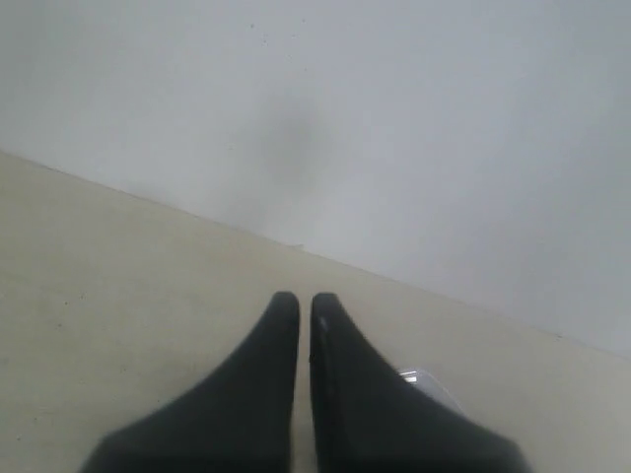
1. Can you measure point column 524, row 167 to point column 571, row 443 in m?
0.411 m
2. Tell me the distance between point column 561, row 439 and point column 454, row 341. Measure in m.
0.193 m
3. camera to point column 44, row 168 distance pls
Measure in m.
0.650 m
